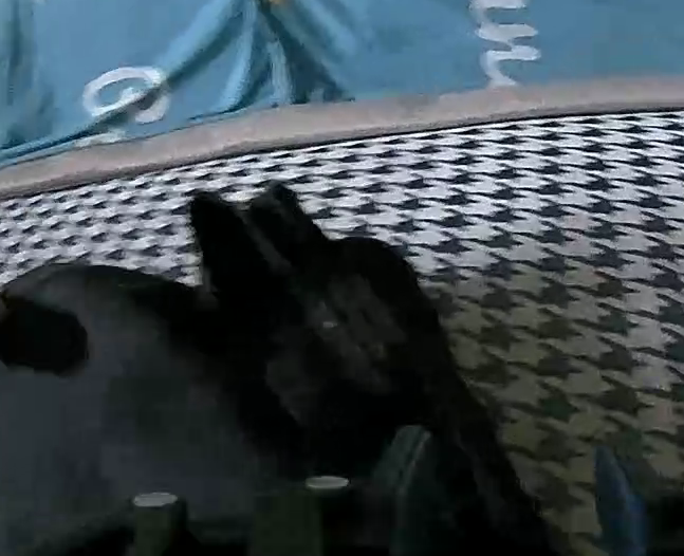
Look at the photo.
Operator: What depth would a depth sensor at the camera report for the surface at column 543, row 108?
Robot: 0.484 m
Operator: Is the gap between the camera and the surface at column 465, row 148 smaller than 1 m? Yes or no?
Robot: Yes
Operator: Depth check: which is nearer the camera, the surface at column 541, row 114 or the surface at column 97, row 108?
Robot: The surface at column 541, row 114
